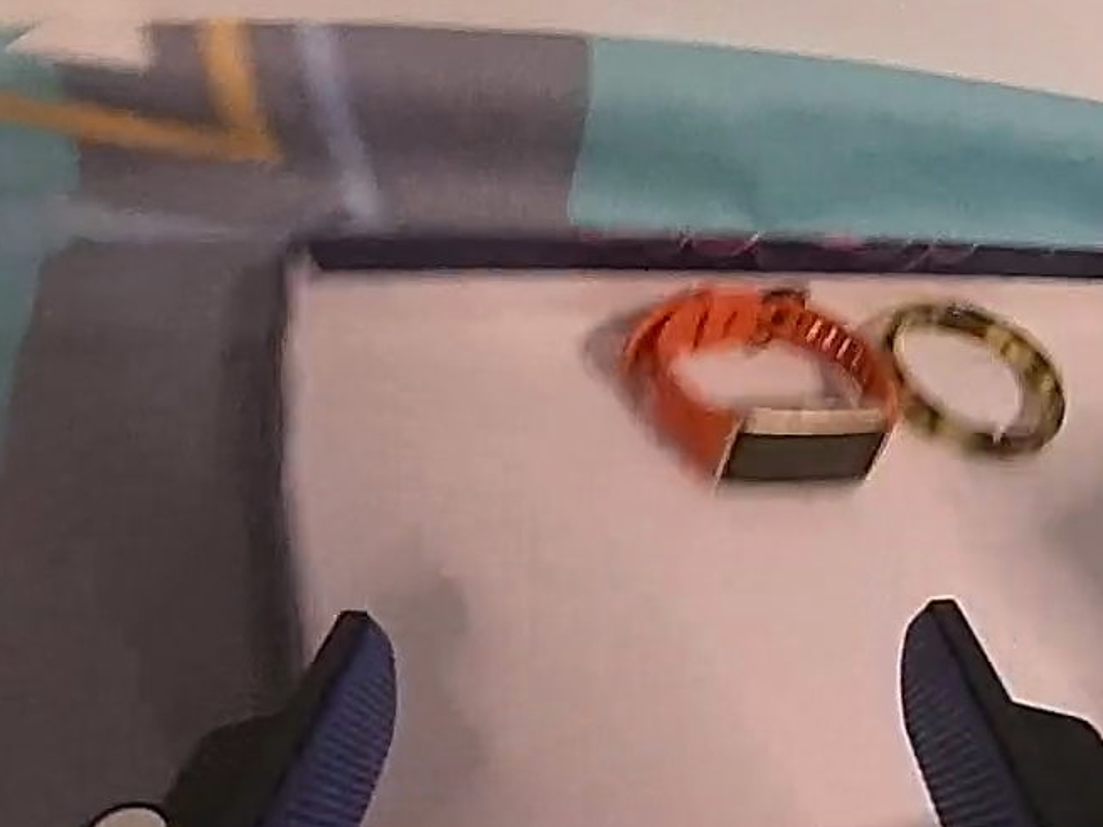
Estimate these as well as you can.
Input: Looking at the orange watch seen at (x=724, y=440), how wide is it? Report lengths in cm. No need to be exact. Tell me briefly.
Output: The orange watch seen at (x=724, y=440) has a width of 7cm.
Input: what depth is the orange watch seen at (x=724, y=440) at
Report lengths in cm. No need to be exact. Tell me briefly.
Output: The camera is separated from the orange watch seen at (x=724, y=440) by 24cm.
